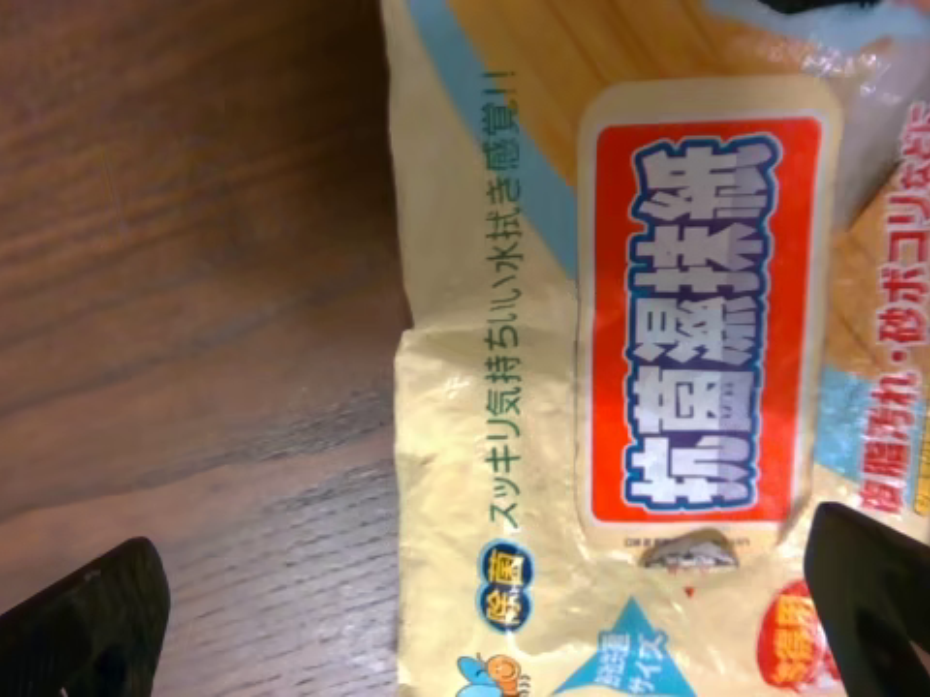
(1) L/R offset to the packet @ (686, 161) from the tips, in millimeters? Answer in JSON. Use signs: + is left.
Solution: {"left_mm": -42}
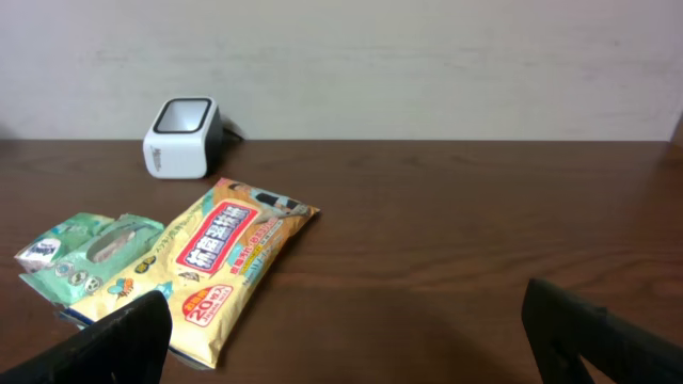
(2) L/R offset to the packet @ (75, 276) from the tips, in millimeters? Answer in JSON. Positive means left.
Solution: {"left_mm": 227}
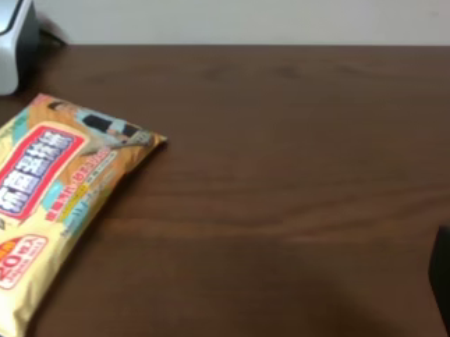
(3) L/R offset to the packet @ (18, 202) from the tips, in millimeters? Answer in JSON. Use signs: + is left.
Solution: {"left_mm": 114}
